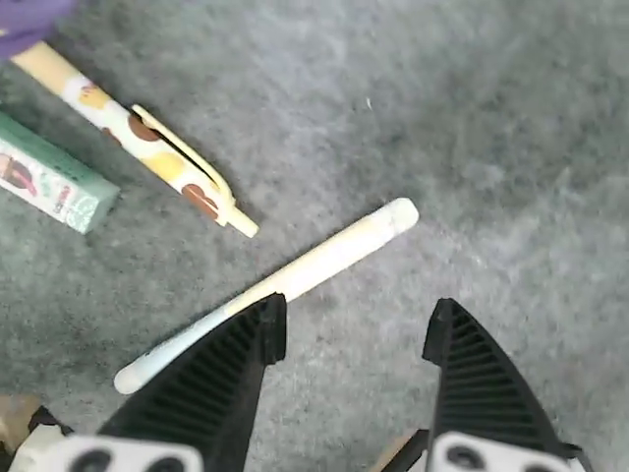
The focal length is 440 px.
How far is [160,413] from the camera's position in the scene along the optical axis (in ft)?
0.274

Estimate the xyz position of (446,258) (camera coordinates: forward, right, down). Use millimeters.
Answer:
(165, 46, 8)

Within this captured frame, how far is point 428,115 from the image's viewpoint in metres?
0.151

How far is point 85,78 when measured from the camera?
151 millimetres

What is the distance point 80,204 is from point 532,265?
16.3 centimetres

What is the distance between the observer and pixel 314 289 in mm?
174

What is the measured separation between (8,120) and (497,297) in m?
0.192

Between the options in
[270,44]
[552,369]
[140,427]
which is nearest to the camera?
[140,427]

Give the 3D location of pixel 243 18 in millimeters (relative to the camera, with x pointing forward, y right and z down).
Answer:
(147, -27, -72)

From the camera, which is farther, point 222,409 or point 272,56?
point 272,56

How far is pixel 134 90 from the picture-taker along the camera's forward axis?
15.7 cm

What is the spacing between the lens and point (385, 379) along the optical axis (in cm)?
18.4

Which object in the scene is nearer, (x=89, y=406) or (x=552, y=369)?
(x=552, y=369)

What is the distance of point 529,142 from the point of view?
15.1 centimetres

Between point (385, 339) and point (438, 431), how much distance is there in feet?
0.323

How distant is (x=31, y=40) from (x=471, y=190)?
159 millimetres

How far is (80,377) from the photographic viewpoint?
19.7 cm

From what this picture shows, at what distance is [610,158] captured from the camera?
0.150m

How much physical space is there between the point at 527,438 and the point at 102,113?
15.2cm

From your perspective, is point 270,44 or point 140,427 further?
point 270,44

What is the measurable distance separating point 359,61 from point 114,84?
0.086 meters

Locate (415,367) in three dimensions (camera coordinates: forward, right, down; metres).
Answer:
(0.181, 0.037, 0.053)

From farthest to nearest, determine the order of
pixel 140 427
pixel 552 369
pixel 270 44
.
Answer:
pixel 552 369 → pixel 270 44 → pixel 140 427
